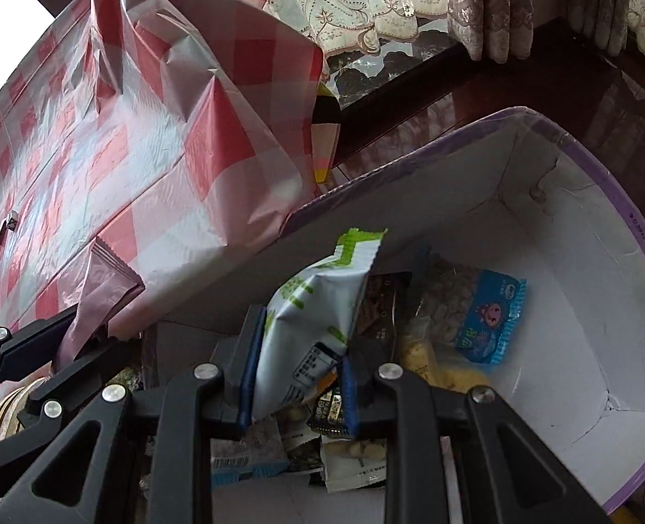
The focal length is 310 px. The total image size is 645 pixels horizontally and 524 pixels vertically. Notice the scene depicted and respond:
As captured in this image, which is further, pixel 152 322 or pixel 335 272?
pixel 152 322

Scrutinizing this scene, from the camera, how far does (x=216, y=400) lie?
0.240ft

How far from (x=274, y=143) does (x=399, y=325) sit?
155 mm

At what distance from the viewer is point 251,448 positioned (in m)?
0.184

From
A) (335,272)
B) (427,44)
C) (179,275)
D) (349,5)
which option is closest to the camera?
(335,272)

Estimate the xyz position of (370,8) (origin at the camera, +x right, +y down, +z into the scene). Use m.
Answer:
(0.159, -0.741, 0.688)

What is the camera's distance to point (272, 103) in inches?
13.52

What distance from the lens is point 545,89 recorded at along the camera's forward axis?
0.787m

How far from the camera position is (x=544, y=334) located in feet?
0.671

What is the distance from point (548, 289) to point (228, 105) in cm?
28.1

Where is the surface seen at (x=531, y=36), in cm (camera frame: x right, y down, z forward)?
(70.2, -69.6, 62.7)

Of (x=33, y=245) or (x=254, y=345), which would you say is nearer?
(x=254, y=345)

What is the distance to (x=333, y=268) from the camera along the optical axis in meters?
0.093

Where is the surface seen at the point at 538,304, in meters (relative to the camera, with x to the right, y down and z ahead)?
(0.181, 0.040, 0.214)

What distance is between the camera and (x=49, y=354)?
91 millimetres

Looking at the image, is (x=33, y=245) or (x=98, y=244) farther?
(x=33, y=245)

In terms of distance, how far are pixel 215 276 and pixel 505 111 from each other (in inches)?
7.88

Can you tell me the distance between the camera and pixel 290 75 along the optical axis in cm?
33.6

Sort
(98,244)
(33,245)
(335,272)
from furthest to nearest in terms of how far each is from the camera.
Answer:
1. (33,245)
2. (98,244)
3. (335,272)

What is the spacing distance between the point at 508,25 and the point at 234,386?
1075 mm

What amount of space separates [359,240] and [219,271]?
8.7 cm

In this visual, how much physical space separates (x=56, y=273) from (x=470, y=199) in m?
0.373

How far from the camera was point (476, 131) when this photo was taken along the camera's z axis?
0.161m
